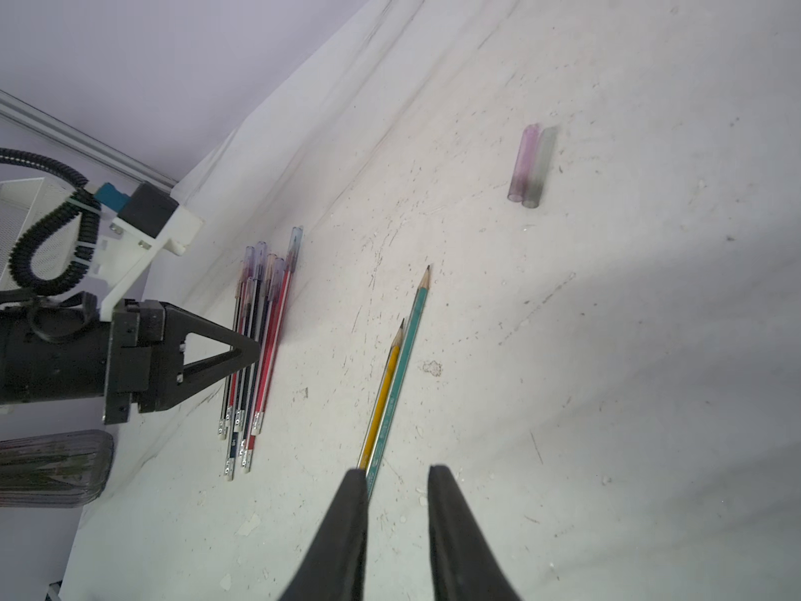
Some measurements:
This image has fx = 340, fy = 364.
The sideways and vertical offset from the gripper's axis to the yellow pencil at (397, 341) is 1 mm right and 48 mm down.
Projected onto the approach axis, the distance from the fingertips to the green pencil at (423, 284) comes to 153 mm.
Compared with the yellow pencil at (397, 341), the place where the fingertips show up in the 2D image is lower.
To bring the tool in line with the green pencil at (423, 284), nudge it right.
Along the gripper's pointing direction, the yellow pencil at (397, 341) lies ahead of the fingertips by 138 mm.
